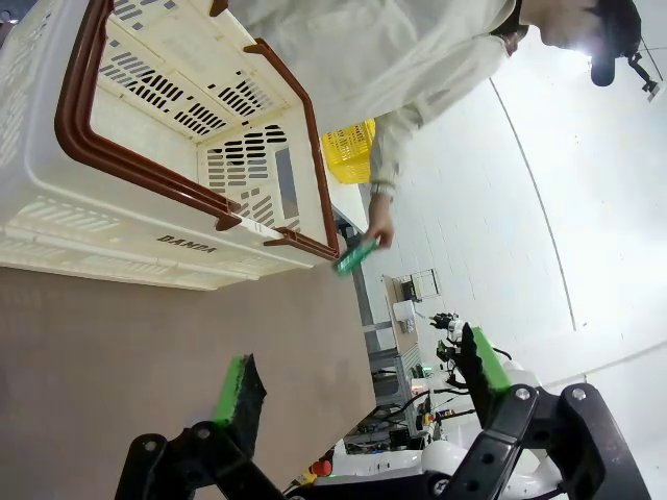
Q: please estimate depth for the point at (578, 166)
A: Roughly 4.14 m.
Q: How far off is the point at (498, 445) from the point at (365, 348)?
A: Around 1.15 m, point to point.
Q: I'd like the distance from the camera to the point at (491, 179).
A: About 4.60 m.
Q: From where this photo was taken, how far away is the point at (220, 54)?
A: About 0.39 m from the camera.
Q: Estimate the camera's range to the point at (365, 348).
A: Approximately 1.21 m.
